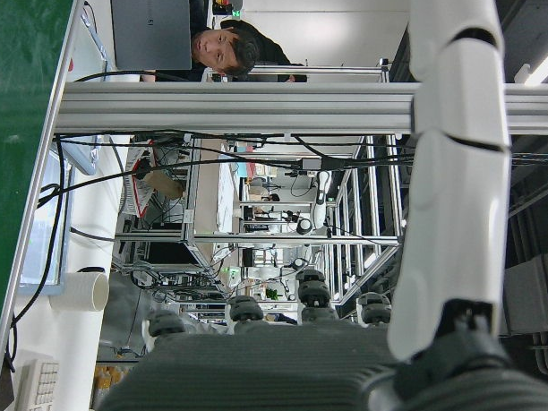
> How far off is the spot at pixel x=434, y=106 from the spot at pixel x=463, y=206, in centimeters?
2.3
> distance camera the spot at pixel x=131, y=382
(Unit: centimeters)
8.4
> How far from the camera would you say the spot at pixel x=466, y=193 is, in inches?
3.0
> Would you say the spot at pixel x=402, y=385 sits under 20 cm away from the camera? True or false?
True
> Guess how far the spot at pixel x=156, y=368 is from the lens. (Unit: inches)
3.5
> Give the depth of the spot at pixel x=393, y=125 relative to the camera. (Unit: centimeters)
52.1
